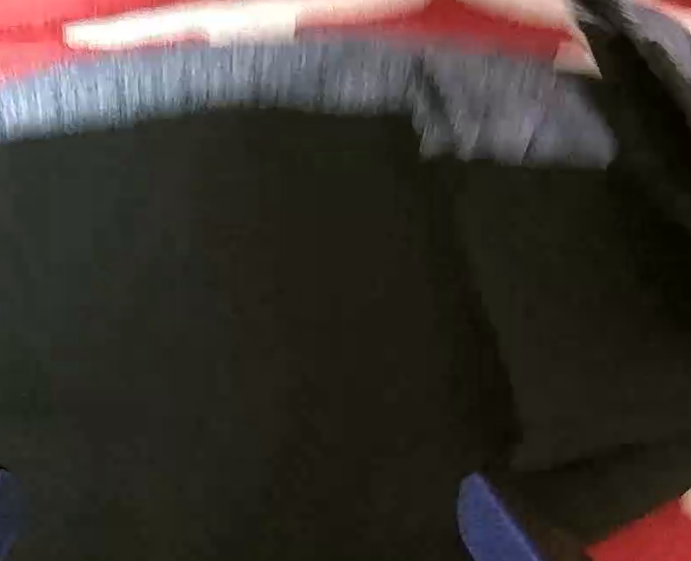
| sensor-to-surface at (x=47, y=164) distance | 181 millimetres |
| farther-by the surface at (x=45, y=264) vs the surface at (x=508, y=558) | 82 millimetres |
| depth at the surface at (x=160, y=333) | 165 millimetres |
| the surface at (x=237, y=190) depth from viewpoint | 183 millimetres |
| less depth (the surface at (x=557, y=141) vs the surface at (x=16, y=434)) | The surface at (x=16, y=434) |
| the surface at (x=45, y=264) / the surface at (x=47, y=164) distance | 43 millimetres |
